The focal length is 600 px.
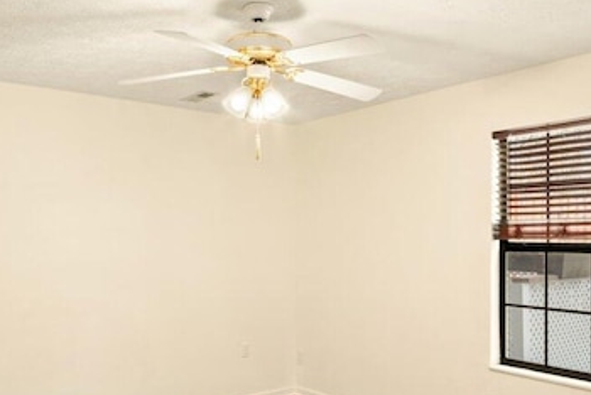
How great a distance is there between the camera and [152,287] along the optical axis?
15.6 ft

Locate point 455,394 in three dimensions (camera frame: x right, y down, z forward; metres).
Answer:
(1.14, 1.41, 4.27)

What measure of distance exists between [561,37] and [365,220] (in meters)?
2.17

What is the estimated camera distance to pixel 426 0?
2821 mm

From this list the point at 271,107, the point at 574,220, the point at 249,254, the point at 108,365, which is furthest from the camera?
the point at 249,254

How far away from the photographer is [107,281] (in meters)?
4.53

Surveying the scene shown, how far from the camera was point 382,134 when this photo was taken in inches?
194

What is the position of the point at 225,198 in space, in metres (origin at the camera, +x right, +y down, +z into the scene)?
(-0.61, 0.01, 5.26)

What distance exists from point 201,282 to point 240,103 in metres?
2.47

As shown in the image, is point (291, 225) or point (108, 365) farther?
point (291, 225)

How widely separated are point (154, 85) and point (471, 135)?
88.4 inches

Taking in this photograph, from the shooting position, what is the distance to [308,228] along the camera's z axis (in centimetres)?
560

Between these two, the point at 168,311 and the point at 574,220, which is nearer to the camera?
the point at 574,220

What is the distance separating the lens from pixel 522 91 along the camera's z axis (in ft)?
13.1

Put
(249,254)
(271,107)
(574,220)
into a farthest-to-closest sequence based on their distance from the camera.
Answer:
(249,254), (574,220), (271,107)

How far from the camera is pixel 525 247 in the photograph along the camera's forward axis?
4050 millimetres

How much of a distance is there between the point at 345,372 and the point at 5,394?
268cm

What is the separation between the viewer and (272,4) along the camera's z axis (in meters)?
2.80

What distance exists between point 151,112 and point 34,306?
1.73 metres

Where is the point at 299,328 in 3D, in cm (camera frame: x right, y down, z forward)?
(4, 124, 564)

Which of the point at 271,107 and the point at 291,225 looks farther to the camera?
the point at 291,225

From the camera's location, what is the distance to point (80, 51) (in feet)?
11.4

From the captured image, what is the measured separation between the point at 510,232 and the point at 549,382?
0.99 metres
